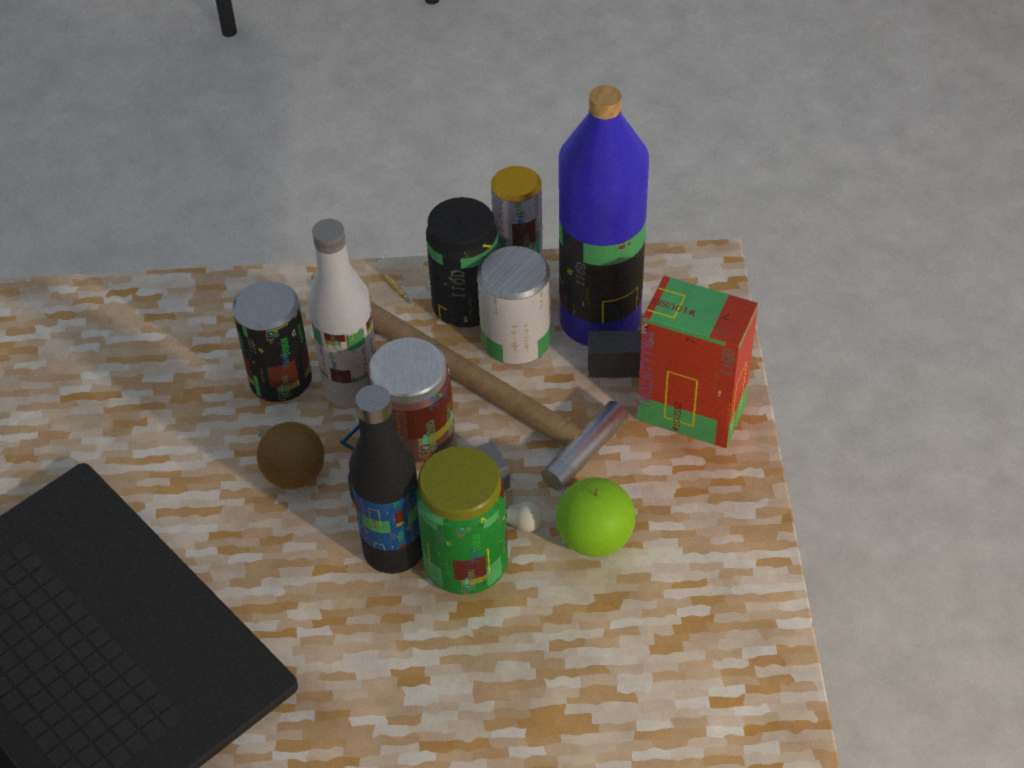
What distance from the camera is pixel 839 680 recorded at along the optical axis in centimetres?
226.1

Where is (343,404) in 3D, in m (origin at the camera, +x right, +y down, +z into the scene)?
(-0.174, 0.021, 1.763)

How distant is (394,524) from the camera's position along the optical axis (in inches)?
61.95

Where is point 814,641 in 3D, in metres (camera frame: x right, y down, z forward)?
(0.279, 0.238, 1.577)

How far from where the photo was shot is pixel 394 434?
59.44 inches

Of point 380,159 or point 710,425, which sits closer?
point 710,425

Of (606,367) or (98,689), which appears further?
(606,367)

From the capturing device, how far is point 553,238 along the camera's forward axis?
9.151 ft

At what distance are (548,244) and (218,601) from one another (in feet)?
4.249

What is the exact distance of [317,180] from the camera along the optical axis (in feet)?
9.479

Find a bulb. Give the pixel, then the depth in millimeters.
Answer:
(524, 516), 1642 millimeters

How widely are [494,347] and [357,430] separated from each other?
0.167m

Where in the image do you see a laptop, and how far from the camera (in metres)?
[117, 641], 1.582 metres

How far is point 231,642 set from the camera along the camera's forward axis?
157.8cm

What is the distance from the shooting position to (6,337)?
6.034 ft

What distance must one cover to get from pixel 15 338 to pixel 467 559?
0.601m

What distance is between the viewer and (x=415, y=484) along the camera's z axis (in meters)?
1.562

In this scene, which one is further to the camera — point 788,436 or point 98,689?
point 788,436

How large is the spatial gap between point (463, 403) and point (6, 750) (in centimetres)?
56.1
